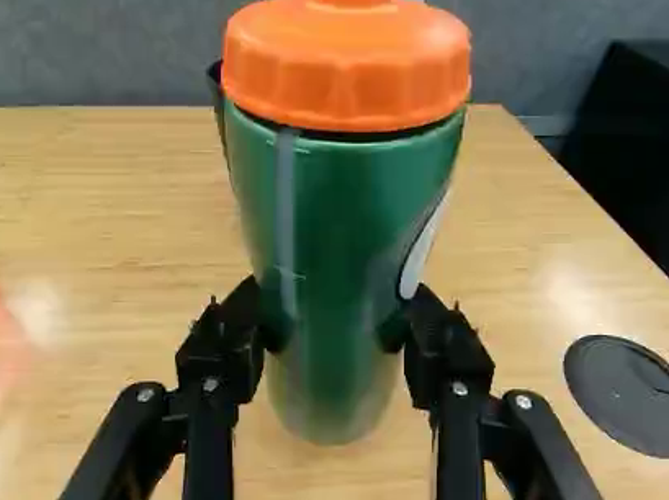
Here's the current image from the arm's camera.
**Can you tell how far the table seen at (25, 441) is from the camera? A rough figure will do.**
~10 in

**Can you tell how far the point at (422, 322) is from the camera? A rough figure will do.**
~6 in

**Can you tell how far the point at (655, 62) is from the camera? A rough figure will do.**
~21 in

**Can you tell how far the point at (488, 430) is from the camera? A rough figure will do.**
~5 in

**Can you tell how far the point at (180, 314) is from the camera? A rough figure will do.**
~13 in

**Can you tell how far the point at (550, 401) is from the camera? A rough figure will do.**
~11 in

